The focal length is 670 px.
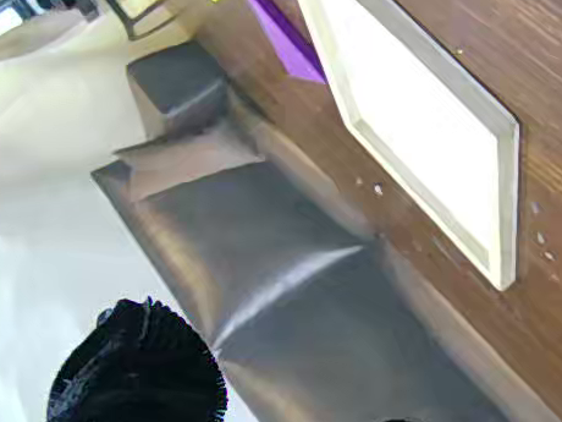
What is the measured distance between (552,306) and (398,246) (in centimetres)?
32.3

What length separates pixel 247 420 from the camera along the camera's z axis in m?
0.687

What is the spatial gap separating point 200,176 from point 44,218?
19.8 cm

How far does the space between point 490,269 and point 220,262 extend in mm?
438

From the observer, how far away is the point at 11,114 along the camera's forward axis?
103.0cm

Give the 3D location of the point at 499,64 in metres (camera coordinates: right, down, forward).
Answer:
(0.080, -0.054, 0.245)

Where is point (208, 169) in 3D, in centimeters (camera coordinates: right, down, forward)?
(-7.9, -4.5, 86.3)

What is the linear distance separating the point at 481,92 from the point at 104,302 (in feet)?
2.039

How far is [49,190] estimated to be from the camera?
942mm

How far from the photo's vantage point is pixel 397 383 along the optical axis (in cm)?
63.1

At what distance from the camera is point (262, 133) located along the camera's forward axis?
0.878 meters

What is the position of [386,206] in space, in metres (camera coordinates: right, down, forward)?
(0.095, -0.005, 0.606)

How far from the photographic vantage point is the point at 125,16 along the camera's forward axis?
43.22 inches

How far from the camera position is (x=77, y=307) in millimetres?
809

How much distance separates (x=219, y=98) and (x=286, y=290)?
333 millimetres

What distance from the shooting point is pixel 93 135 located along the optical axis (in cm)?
101.5

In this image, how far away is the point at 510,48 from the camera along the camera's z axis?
9.16 inches
